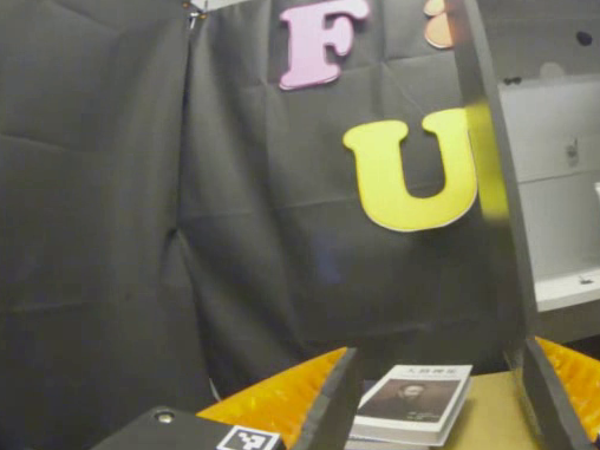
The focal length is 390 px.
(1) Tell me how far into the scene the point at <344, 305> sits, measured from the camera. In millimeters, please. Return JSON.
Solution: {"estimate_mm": 1003}
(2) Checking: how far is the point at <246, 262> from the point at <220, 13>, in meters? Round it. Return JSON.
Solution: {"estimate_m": 1.01}
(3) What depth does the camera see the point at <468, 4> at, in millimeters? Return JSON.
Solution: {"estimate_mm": 375}
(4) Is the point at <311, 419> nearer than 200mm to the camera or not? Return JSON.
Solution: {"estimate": true}
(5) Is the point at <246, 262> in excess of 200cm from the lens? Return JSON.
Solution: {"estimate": false}
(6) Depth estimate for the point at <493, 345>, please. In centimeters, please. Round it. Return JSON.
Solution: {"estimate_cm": 86}
